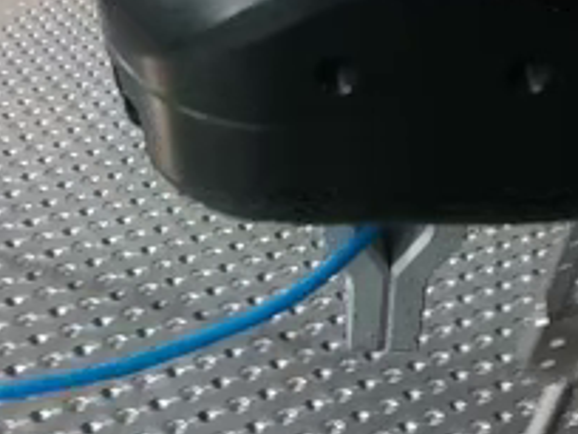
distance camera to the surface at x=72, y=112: 21.2 in
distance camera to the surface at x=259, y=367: 14.5 in
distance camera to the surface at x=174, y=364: 14.3 in
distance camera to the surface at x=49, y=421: 12.9 in
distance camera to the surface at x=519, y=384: 15.0 in
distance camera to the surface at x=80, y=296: 15.4 in
